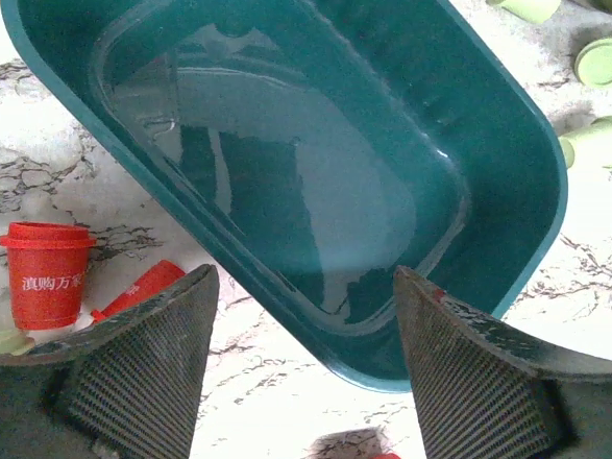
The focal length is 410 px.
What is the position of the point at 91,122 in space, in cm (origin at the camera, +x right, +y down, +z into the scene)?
(-7.7, -3.8, 14.6)

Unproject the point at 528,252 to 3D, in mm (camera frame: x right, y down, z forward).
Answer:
(106, 11, 193)

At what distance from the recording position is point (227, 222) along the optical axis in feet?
0.71

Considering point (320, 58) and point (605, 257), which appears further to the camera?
point (605, 257)

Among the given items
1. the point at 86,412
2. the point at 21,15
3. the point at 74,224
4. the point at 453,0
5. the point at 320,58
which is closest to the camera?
the point at 86,412

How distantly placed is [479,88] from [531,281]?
13.4cm

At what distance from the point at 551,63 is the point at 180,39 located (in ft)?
0.86

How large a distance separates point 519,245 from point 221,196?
0.504 ft

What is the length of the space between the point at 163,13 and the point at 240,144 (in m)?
0.08

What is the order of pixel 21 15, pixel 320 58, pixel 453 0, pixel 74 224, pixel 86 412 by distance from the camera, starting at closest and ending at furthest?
1. pixel 86 412
2. pixel 21 15
3. pixel 74 224
4. pixel 320 58
5. pixel 453 0

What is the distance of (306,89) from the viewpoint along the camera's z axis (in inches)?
9.34

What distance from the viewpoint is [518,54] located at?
0.948 ft

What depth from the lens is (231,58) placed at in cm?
22.8

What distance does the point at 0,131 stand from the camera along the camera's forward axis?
0.642ft

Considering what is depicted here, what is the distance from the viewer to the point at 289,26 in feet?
0.78

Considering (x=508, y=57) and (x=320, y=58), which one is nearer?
(x=320, y=58)

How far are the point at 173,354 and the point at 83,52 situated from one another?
0.17 metres

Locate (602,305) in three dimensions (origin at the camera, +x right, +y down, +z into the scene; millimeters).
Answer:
(205, 52, 279)

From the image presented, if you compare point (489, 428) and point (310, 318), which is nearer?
point (489, 428)

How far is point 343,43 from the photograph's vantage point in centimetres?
24.5

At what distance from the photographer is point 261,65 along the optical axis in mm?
232

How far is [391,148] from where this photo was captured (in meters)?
0.25
